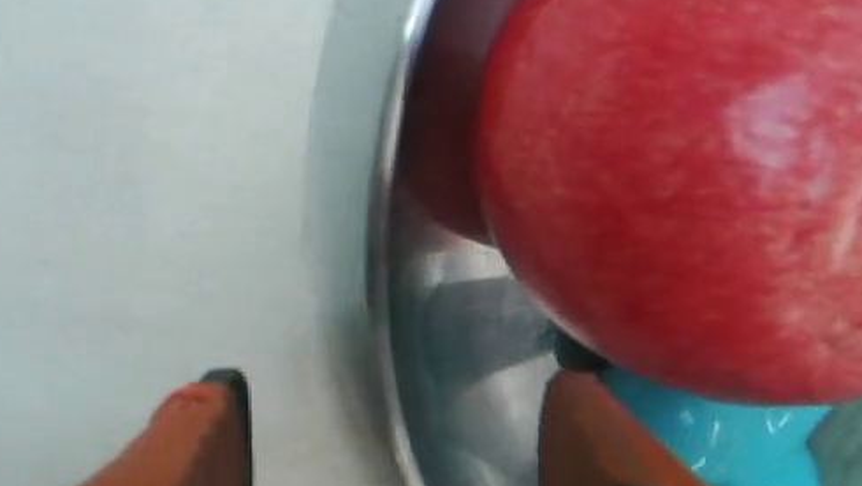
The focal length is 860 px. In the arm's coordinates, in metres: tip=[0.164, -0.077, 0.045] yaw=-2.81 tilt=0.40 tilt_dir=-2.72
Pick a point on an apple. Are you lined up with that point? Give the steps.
Apple: at (718, 125)
Where the gripper would land: (309, 306)
Error right in the image ~ 0.034 m
Error up in the image ~ 0.044 m
Image right, in the arm's axes = (cos(yaw), sin(yaw)) = (cos(-2.81), sin(-2.81)) = (-0.946, -0.326)
Image up, in the arm's axes = (-sin(yaw), cos(yaw)) = (0.326, -0.946)
Move = error right * image right + error up * image up = 0.034 * (-0.946, -0.326) + 0.044 * (0.326, -0.946) = (-0.018, -0.053) m
New position = tip + move = (0.164, -0.077) + (-0.018, -0.053) = (0.146, -0.130) m
Distance to move = sqrt((-0.018)**2 + (-0.053)**2) = 0.056 m
Lined up (within 0.02 m)? 0.056 >= 0.02, so no
